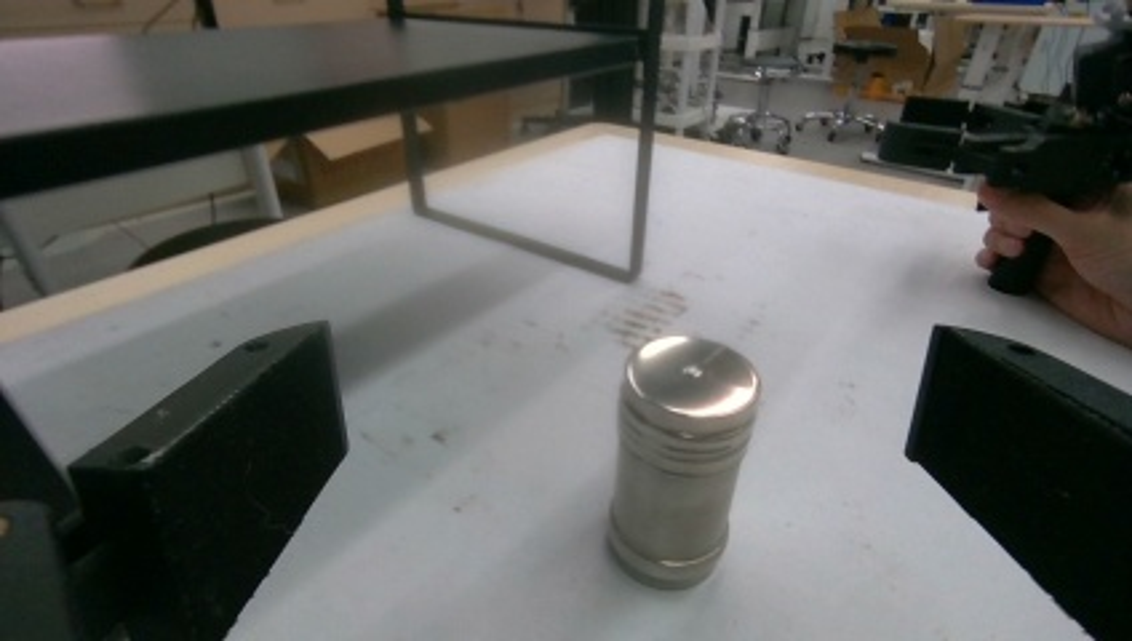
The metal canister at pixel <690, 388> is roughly 4 cm across.
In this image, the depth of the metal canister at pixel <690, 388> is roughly 17 cm.
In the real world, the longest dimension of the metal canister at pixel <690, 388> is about 8 cm.
